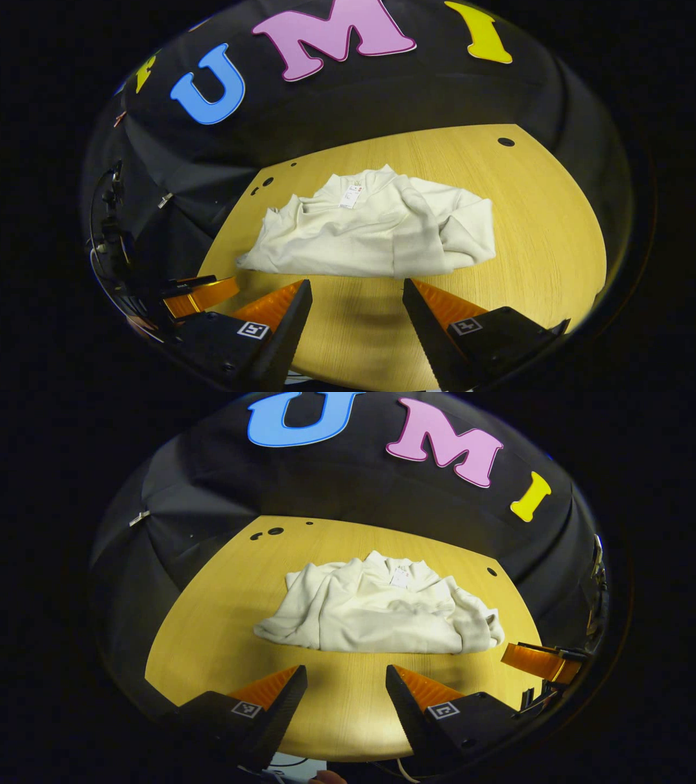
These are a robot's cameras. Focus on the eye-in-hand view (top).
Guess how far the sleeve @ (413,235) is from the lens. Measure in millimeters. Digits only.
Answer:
290
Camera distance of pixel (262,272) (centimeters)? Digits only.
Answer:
35.3
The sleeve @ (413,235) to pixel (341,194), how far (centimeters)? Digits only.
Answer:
22.3
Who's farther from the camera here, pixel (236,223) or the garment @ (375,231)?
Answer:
pixel (236,223)
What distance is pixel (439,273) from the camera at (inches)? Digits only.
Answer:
8.4
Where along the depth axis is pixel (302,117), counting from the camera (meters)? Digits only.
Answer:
0.508
